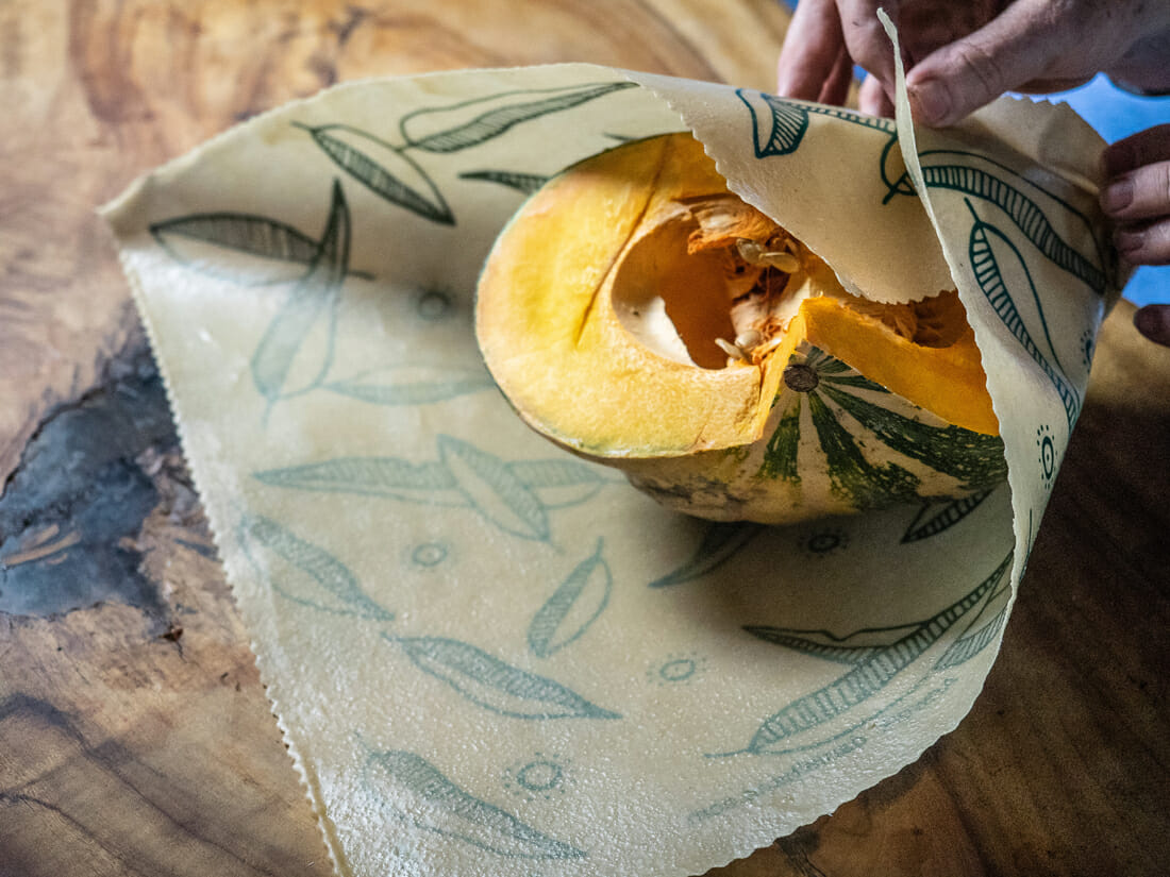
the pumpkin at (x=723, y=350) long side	16.5 centimetres
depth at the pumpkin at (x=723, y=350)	48.3 centimetres
